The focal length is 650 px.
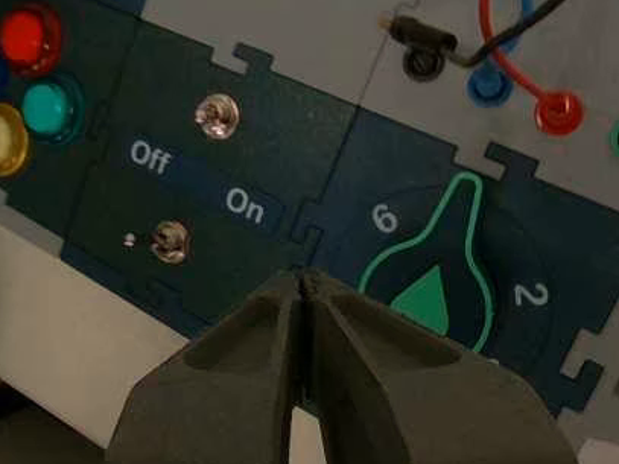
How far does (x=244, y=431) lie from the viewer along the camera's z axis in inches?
2.97

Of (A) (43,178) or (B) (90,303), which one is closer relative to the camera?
(A) (43,178)

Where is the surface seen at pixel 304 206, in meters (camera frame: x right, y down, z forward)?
(-0.002, -0.010, 0.239)

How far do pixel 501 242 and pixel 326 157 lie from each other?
0.218 ft

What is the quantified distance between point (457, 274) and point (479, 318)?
1.6 centimetres

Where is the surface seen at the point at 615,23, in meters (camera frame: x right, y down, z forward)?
(0.094, -0.064, 0.200)

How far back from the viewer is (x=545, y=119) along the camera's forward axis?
8.14 inches

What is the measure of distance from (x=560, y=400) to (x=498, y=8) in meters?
0.128

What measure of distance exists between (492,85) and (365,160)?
49 mm

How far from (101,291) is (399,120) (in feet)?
0.735

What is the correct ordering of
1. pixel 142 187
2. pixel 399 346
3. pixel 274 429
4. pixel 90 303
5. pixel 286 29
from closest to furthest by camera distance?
pixel 274 429 < pixel 399 346 < pixel 286 29 < pixel 142 187 < pixel 90 303

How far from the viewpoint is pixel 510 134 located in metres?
0.213

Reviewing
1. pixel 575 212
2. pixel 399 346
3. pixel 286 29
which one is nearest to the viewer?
pixel 399 346

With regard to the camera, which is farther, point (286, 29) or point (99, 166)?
point (99, 166)

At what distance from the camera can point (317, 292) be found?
12.6cm

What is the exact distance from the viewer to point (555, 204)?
211mm

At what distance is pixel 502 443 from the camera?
0.245ft

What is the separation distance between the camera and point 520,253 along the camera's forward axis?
0.709 ft

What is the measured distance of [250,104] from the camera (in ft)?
0.796

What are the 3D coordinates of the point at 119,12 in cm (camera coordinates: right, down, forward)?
(-7.9, -9.1, 25.8)

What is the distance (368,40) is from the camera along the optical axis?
0.226 metres

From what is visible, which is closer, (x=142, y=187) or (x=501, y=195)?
(x=501, y=195)

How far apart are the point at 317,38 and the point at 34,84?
132mm
